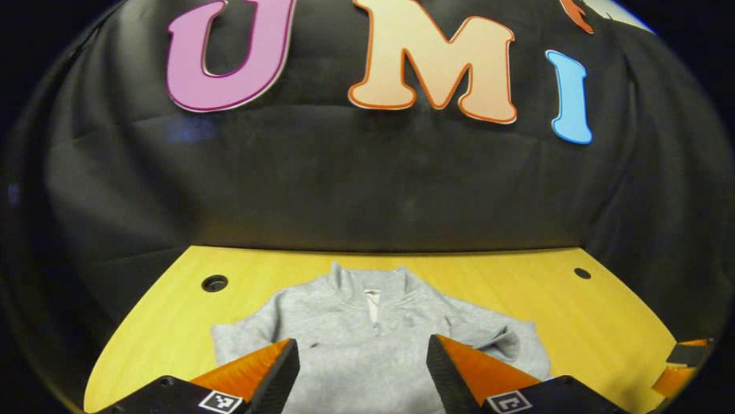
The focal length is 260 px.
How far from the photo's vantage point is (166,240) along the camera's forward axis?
0.478 m

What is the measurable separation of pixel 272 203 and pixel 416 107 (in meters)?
0.347

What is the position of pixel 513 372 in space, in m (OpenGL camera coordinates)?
(0.068, -0.083, -0.078)

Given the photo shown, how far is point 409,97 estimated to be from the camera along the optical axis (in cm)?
42.8

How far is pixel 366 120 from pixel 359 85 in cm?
7.4

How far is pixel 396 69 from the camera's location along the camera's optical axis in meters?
0.399

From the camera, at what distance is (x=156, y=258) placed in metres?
0.469

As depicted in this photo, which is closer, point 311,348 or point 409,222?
point 311,348

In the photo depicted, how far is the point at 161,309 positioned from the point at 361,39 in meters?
0.644

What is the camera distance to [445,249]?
0.606 m

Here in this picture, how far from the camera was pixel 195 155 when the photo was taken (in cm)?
40.9

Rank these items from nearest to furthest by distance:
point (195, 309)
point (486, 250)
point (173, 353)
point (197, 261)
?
point (173, 353), point (195, 309), point (197, 261), point (486, 250)

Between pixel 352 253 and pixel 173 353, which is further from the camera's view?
pixel 352 253

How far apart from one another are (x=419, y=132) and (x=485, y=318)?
388 millimetres

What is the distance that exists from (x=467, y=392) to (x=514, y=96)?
631 millimetres

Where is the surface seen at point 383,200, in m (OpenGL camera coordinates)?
(0.032, 0.015, -0.515)

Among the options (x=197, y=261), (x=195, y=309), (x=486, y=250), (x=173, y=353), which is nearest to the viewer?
(x=173, y=353)

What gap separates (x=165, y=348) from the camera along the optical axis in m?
0.229

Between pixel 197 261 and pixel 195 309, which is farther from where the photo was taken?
pixel 197 261

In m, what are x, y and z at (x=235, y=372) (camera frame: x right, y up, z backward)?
(-0.061, -0.083, -0.081)

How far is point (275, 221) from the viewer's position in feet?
1.642

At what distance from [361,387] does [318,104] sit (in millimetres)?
475

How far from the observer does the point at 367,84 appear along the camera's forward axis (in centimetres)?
40.2
